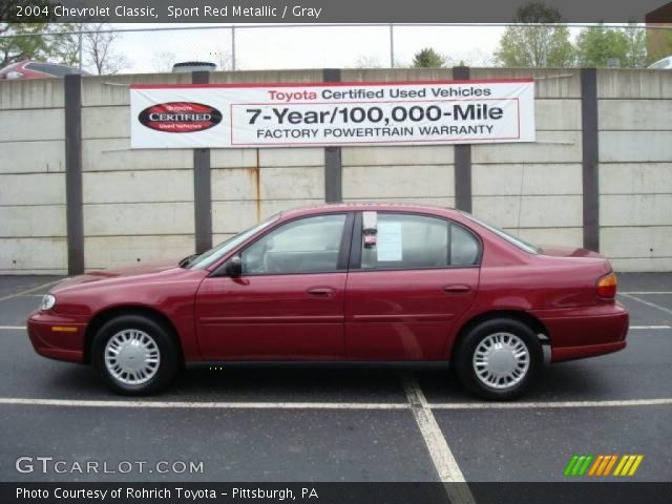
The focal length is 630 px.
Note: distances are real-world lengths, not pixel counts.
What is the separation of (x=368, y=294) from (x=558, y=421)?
1.59 metres

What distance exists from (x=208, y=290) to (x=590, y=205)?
9732mm

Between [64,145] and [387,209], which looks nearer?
[387,209]

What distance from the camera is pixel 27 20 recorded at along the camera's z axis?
2545 cm

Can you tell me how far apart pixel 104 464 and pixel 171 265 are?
201cm

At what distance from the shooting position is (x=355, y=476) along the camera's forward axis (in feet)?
11.6

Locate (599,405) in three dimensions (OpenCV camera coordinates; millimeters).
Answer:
(1965, 1149, 4738)

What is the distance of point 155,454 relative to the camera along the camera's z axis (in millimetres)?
3840

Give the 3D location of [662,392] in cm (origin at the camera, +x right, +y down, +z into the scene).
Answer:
(258, 111, 503)

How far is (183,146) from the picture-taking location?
484 inches

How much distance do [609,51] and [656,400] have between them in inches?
836

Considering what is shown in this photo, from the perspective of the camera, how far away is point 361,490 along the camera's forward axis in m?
3.38

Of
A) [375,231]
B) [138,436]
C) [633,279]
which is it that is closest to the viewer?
[138,436]

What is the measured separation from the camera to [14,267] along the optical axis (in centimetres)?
1257

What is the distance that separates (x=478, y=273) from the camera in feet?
15.6

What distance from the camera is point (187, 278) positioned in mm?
4832

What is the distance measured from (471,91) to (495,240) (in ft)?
26.3

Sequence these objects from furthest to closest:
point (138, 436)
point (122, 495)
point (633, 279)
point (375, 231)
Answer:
point (633, 279), point (375, 231), point (138, 436), point (122, 495)

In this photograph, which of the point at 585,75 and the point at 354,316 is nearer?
the point at 354,316

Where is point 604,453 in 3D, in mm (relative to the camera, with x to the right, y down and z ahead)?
(1624, 1217, 3840)

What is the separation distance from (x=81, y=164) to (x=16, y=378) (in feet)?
25.8

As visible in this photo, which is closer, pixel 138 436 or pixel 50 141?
pixel 138 436

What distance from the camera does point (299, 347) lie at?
475 cm
